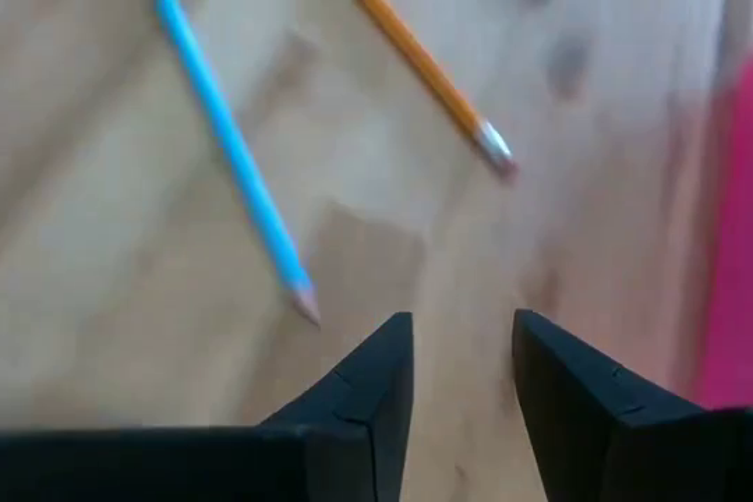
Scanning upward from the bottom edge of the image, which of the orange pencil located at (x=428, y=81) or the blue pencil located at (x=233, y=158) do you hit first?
the blue pencil
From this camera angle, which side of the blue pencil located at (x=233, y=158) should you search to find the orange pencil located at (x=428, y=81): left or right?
right
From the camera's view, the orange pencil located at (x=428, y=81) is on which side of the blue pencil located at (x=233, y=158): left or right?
right
